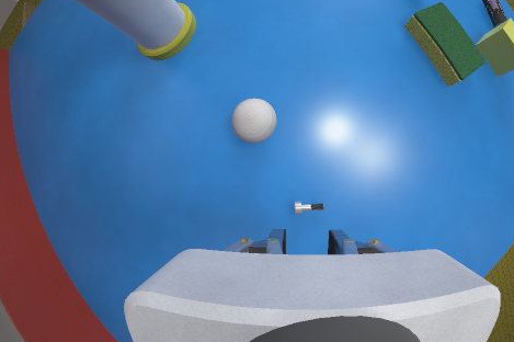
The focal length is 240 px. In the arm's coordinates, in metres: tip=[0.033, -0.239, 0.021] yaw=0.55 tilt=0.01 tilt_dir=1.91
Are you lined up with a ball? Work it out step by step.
Ball: pixel (253, 121)
Going straight down, the gripper lands at: (301, 211)
Gap right in the picture ≈ -0.050 m
Gap up in the picture ≈ 0.095 m
Picture right, in the arm's axes = (cos(yaw), sin(yaw)) = (cos(0.55), sin(0.55)) = (0.853, 0.523)
Picture up, in the arm's axes = (-sin(yaw), cos(yaw)) = (-0.523, 0.853)
Move = gap right × picture right + gap up × picture up = -0.050 × (0.853, 0.523) + 0.095 × (-0.523, 0.853) = (-0.092, 0.055) m
New position = tip + move = (0.033, -0.239) + (-0.092, 0.055) = (-0.059, -0.184) m
Length of the move = √((-0.092)² + 0.055²) = 0.107 m
Lined up (within 0.02 m)? 0.107 ≥ 0.02, so no
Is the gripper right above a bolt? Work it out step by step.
Bolt: pixel (307, 207)
Going straight down, the gripper lands at: (301, 211)
Gap right in the picture ≈ 0.006 m
Gap up in the picture ≈ 0.006 m
Picture right, in the arm's axes = (cos(yaw), sin(yaw)) = (cos(0.55), sin(0.55)) = (0.853, 0.523)
Picture up, in the arm's axes = (-sin(yaw), cos(yaw)) = (-0.523, 0.853)
Move = gap right × picture right + gap up × picture up = 0.006 × (0.853, 0.523) + 0.006 × (-0.523, 0.853) = (0.002, 0.008) m
New position = tip + move = (0.033, -0.239) + (0.002, 0.008) = (0.035, -0.231) m
Length of the move = √(0.002² + 0.008²) = 0.008 m
Lined up (within 0.02 m)? 0.008 < 0.02, so yes
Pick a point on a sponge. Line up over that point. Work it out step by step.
Sponge: pixel (445, 43)
Going straight down, the gripper lands at: (301, 211)
Gap right in the picture ≈ 0.181 m
Gap up in the picture ≈ 0.216 m
Picture right, in the arm's axes = (cos(yaw), sin(yaw)) = (cos(0.55), sin(0.55)) = (0.853, 0.523)
Picture up, in the arm's axes = (-sin(yaw), cos(yaw)) = (-0.523, 0.853)
Move = gap right × picture right + gap up × picture up = 0.181 × (0.853, 0.523) + 0.216 × (-0.523, 0.853) = (0.041, 0.279) m
New position = tip + move = (0.033, -0.239) + (0.041, 0.279) = (0.074, 0.040) m
Length of the move = √(0.041² + 0.279²) = 0.282 m
Already lined up (within 0.02 m)? 0.282 ≥ 0.02, so no
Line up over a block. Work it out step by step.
Block: pixel (504, 48)
Going straight down, the gripper lands at: (301, 211)
Gap right in the picture ≈ 0.298 m
Gap up in the picture ≈ 0.239 m
Picture right, in the arm's axes = (cos(yaw), sin(yaw)) = (cos(0.55), sin(0.55)) = (0.853, 0.523)
Picture up, in the arm's axes = (-sin(yaw), cos(yaw)) = (-0.523, 0.853)
Move = gap right × picture right + gap up × picture up = 0.298 × (0.853, 0.523) + 0.239 × (-0.523, 0.853) = (0.129, 0.360) m
New position = tip + move = (0.033, -0.239) + (0.129, 0.360) = (0.162, 0.121) m
Length of the move = √(0.129² + 0.360²) = 0.382 m
Already lined up (within 0.02 m)? 0.382 ≥ 0.02, so no
